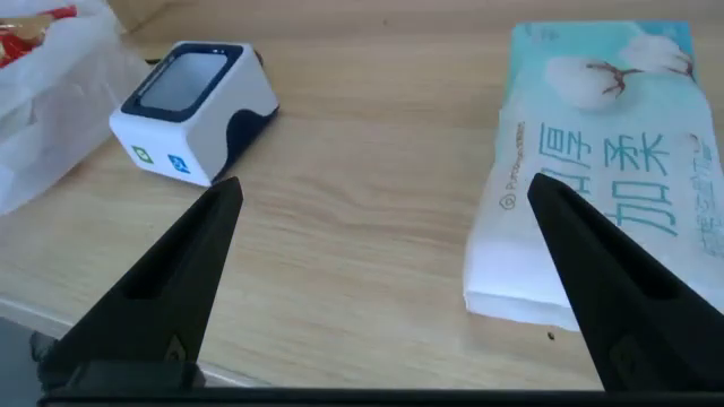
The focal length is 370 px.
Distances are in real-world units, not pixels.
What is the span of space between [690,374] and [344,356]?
172 mm

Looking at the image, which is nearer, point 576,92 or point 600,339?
point 600,339

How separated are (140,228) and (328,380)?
201 mm

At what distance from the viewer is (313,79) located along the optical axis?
0.398 meters

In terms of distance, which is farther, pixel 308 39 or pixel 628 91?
pixel 308 39

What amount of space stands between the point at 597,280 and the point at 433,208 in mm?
181

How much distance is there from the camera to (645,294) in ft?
0.261

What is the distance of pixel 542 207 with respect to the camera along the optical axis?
4.41 inches

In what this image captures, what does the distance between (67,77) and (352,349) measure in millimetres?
344

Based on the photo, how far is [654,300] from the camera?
2.90 inches

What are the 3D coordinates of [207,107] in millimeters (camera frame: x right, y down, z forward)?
(-118, -72, 283)

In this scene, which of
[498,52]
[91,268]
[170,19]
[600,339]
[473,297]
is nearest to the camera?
[600,339]

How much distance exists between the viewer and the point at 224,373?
21.4 centimetres

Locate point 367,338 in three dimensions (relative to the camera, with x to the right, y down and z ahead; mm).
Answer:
(3, 79, 214)

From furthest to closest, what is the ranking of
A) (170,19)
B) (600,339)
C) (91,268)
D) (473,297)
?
(170,19) → (91,268) → (473,297) → (600,339)

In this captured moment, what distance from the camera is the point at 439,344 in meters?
0.206

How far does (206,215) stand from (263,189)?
0.679 feet

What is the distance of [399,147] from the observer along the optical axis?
310 mm

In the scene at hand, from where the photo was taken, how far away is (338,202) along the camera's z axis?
282 mm

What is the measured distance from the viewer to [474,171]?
28.0 centimetres

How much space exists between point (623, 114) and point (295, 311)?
22.4cm

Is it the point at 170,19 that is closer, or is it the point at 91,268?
the point at 91,268

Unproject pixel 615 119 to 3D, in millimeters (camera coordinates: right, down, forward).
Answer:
(143, -46, 208)
